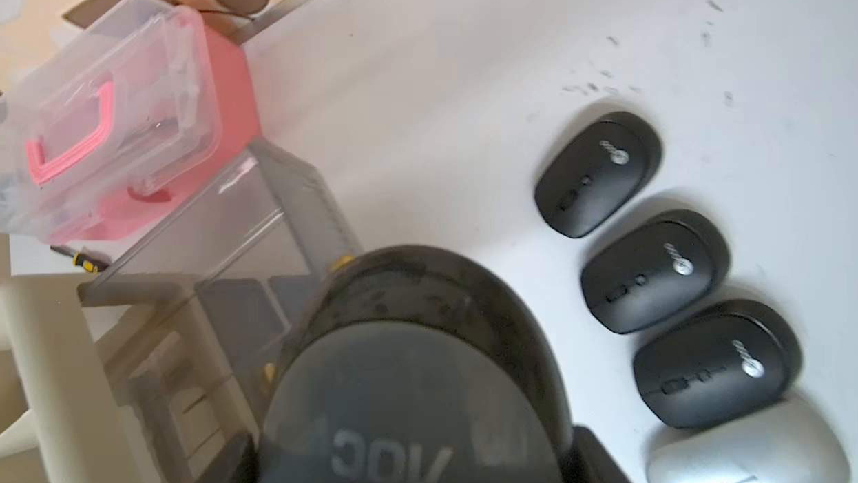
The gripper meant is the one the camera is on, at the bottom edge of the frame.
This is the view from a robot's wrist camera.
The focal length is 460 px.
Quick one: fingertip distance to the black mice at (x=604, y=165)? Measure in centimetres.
28.6
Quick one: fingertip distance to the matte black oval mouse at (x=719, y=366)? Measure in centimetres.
28.1
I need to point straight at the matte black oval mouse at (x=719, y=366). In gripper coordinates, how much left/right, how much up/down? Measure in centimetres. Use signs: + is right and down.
19.8, 12.6
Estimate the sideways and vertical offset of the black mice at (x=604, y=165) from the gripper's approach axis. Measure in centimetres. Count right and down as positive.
14.5, 3.8
